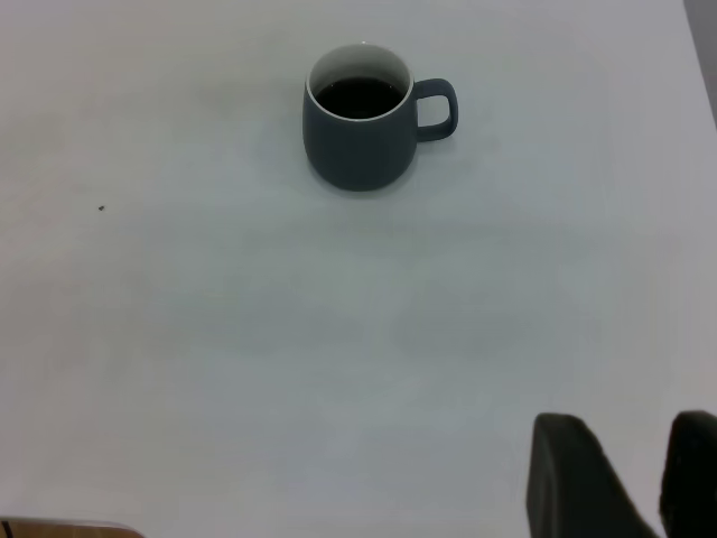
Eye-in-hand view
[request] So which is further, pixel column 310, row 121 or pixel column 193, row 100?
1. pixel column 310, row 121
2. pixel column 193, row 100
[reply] 2. pixel column 193, row 100
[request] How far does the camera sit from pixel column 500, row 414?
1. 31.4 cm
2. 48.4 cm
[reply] 2. 48.4 cm
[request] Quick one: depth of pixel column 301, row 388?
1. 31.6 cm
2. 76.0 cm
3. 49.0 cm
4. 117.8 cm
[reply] 3. 49.0 cm
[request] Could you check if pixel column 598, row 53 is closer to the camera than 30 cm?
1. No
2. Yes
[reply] 1. No
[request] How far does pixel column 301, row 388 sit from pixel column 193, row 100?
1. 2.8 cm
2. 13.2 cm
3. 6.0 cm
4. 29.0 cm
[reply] 4. 29.0 cm
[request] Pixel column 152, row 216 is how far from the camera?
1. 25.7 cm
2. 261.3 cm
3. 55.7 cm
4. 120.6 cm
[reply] 3. 55.7 cm
